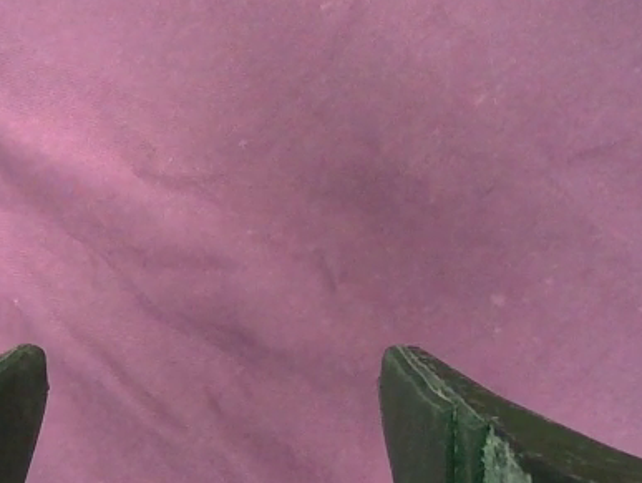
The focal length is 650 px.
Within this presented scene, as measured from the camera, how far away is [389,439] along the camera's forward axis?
141 millimetres

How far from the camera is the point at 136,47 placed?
0.713 feet

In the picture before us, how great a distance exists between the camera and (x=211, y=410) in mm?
227

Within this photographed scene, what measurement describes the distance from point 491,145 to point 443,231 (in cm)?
3.0

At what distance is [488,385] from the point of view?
0.218 metres

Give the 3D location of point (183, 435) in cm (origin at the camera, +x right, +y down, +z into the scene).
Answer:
(-5.0, 7.0, 22.9)

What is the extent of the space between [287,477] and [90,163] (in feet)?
0.427

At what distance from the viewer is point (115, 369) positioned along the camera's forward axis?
0.752 feet

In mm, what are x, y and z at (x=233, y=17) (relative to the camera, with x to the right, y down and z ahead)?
(-29, -72, 214)

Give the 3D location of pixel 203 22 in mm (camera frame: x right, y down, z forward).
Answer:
(-39, -71, 215)

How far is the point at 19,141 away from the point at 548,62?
17.6cm

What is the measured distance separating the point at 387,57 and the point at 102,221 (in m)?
0.110

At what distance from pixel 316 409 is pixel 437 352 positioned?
4.5cm

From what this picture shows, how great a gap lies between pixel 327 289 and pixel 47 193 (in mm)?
105

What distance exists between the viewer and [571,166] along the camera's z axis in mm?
210

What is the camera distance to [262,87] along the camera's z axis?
0.215 m

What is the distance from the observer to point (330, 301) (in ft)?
0.721

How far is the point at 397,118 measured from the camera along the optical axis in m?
0.213
